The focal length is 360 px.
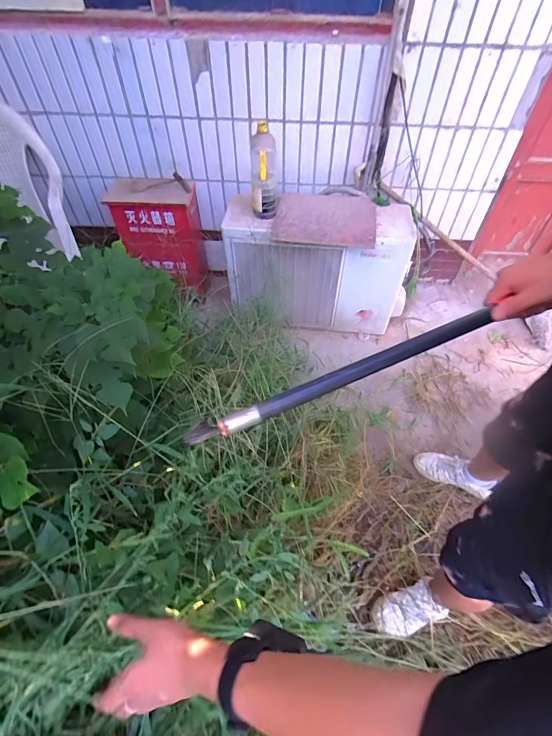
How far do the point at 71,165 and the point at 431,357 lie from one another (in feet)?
6.226

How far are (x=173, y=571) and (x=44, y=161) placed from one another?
186.6cm

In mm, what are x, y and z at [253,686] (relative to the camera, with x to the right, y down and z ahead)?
(-18, 277, 306)

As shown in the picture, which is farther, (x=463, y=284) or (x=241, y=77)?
(x=463, y=284)

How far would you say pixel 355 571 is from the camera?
1.122 meters

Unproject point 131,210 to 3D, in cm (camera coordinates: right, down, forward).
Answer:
(-60.6, -66.6, 156.2)

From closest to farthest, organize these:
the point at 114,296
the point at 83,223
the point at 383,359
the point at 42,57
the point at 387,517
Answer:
the point at 383,359 → the point at 114,296 → the point at 387,517 → the point at 42,57 → the point at 83,223

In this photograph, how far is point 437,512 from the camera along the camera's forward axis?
1.272m

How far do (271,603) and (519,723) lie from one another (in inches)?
18.65

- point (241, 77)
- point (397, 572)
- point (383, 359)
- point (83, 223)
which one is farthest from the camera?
point (83, 223)

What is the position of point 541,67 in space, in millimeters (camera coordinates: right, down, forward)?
(959, -1076, 1293)

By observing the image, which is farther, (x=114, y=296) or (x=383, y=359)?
(x=114, y=296)

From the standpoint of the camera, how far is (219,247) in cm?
185.3

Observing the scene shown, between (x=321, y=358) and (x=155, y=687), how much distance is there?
4.593 feet

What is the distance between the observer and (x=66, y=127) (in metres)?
1.575

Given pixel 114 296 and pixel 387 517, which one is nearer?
pixel 114 296

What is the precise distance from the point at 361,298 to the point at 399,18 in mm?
951

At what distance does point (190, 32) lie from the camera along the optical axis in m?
1.263

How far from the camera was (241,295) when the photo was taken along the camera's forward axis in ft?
5.177

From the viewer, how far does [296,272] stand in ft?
5.051

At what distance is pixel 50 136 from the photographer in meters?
1.575

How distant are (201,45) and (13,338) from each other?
47.08 inches

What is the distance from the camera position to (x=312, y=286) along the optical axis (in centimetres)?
158.9
